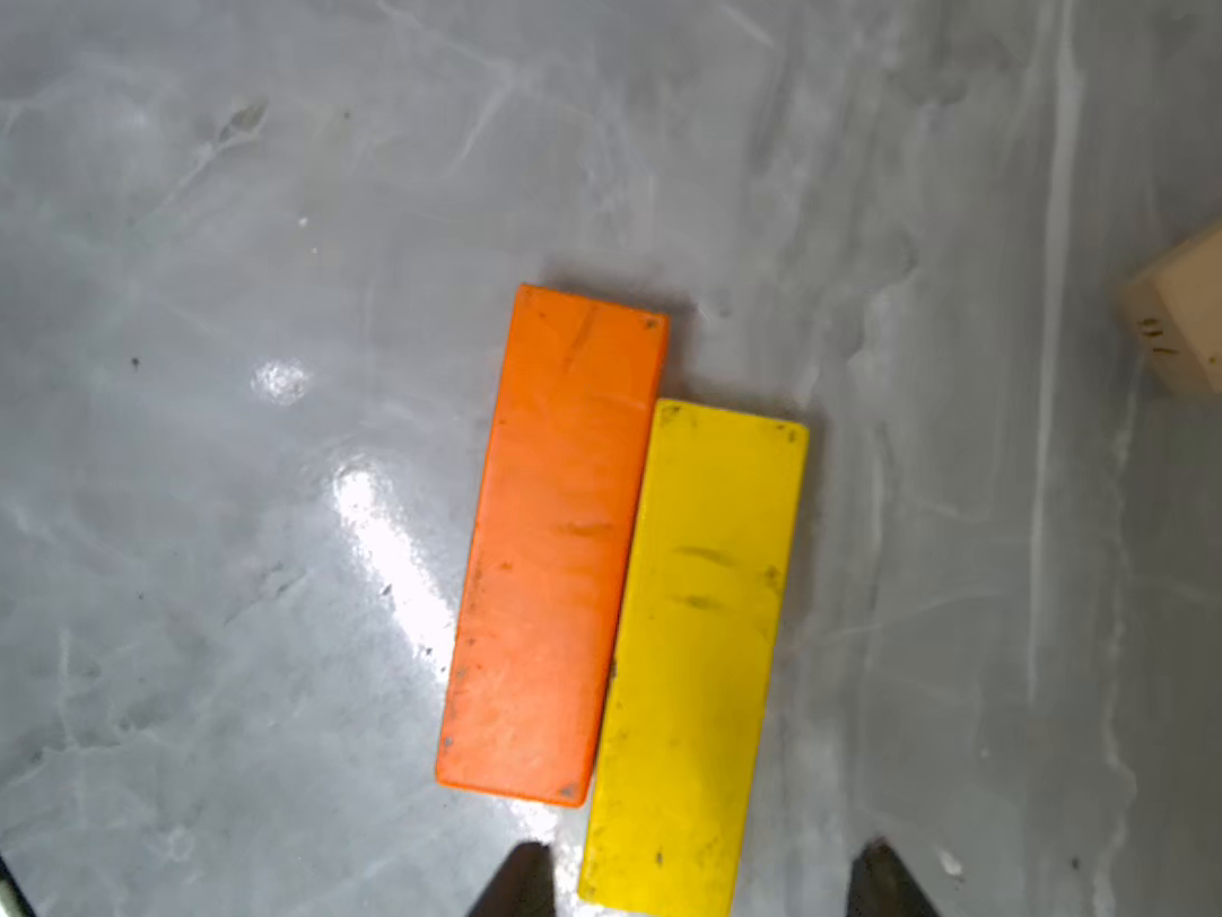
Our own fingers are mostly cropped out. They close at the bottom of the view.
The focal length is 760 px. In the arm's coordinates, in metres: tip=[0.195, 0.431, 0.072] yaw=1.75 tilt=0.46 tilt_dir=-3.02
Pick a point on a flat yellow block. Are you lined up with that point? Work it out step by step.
Flat yellow block: pixel (697, 646)
Where the gripper would land: (692, 744)
Gap right in the image ≈ 0.000 m
Gap up in the image ≈ 0.017 m
Image right, in the arm's axes = (cos(yaw), sin(yaw)) = (cos(1.75), sin(1.75)) = (-0.178, 0.984)
Image up, in the arm's axes = (-sin(yaw), cos(yaw)) = (-0.984, -0.178)
Move = gap right × image right + gap up × image up = 0.000 × (-0.178, 0.984) + 0.017 × (-0.984, -0.178) = (-0.017, -0.003) m
Target = tip + move = (0.195, 0.431) + (-0.017, -0.003) = (0.178, 0.428) m
Length of the move = √((-0.017)² + (-0.003)²) = 0.017 m
Lined up (within 0.02 m)? 0.017 < 0.02, so yes
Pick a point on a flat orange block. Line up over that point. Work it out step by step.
Flat orange block: pixel (556, 542)
Where the gripper would land: (692, 744)
Gap right in the image ≈ -0.026 m
Gap up in the image ≈ 0.035 m
Image right, in the arm's axes = (cos(yaw), sin(yaw)) = (cos(1.75), sin(1.75)) = (-0.178, 0.984)
Image up, in the arm's axes = (-sin(yaw), cos(yaw)) = (-0.984, -0.178)
Move = gap right × image right + gap up × image up = -0.026 × (-0.178, 0.984) + 0.035 × (-0.984, -0.178) = (-0.030, -0.032) m
Target = tip + move = (0.195, 0.431) + (-0.030, -0.032) = (0.165, 0.399) m
Length of the move = √((-0.030)² + (-0.032)²) = 0.044 m
Lined up already (within 0.02 m)? 0.044 ≥ 0.02, so no
